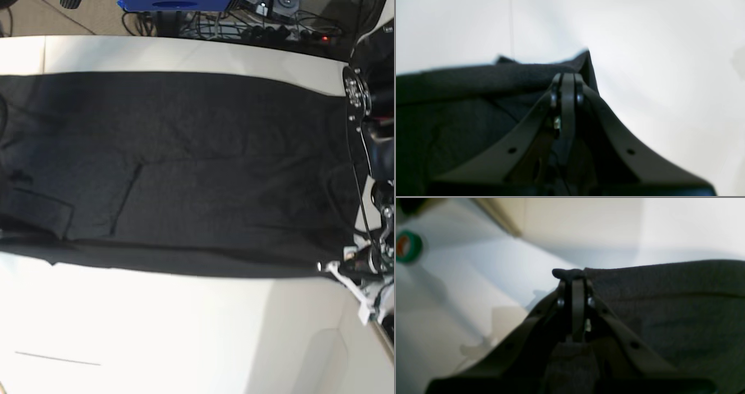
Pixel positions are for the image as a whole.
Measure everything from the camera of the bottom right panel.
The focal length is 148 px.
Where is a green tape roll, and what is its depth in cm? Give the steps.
Location: (407, 246)
Edges: (409, 230), (409, 262)
Span in the image = 262 - 230 = 32 px
Actual span ≈ 4.9 cm
Depth = focal length · actual span / span in the image = 148 · 4.9 / 32 = 22.7 cm
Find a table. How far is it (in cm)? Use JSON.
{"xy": [478, 288], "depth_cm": 21.9}
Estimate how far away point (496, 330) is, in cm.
21.7
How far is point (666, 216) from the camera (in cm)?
19.5
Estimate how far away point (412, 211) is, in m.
0.231
